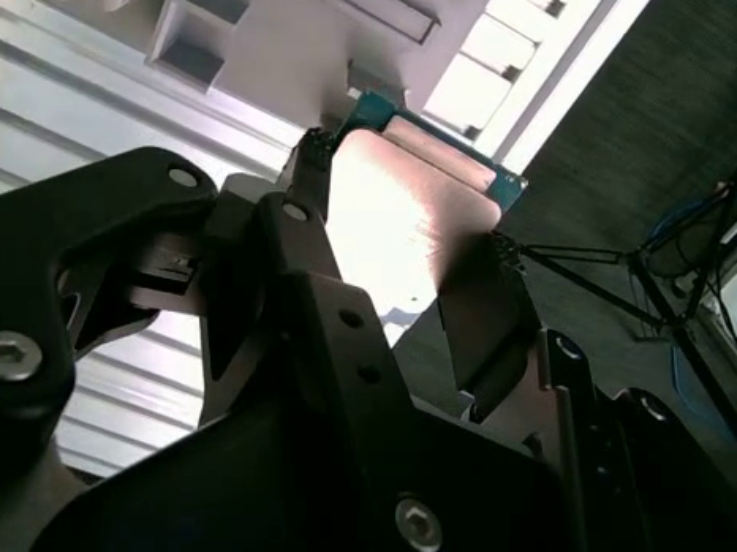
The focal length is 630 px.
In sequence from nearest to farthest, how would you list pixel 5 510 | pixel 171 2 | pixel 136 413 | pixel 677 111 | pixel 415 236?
pixel 5 510
pixel 415 236
pixel 171 2
pixel 136 413
pixel 677 111

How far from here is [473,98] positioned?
35.4 cm

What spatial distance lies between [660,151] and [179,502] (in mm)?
1393

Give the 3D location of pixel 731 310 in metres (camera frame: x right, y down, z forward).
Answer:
(0.770, 0.073, 1.342)

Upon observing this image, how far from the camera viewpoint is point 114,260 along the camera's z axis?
100 millimetres

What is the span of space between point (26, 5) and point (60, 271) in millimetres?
318

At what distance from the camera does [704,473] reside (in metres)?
0.101

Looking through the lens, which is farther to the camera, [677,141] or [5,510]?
[677,141]

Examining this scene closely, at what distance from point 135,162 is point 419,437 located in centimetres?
6.4

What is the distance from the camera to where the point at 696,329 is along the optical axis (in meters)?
1.088

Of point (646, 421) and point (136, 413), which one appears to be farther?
point (136, 413)

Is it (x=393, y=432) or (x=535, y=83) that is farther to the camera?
(x=535, y=83)

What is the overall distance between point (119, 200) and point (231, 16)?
232 millimetres

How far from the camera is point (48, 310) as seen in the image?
70 mm

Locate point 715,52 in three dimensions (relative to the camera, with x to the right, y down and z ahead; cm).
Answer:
(64.7, -41.6, 116.1)

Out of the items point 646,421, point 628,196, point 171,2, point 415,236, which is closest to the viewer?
point 646,421

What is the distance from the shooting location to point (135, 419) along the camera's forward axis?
1.659 feet

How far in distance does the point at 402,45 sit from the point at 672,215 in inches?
47.73

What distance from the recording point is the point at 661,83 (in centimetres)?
119.6

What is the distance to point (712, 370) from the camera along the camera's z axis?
1.001 metres

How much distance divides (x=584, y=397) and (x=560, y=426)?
0.011 m

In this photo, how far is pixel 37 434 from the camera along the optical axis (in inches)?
2.45

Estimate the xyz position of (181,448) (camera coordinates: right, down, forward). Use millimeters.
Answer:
(-20, 19, 68)
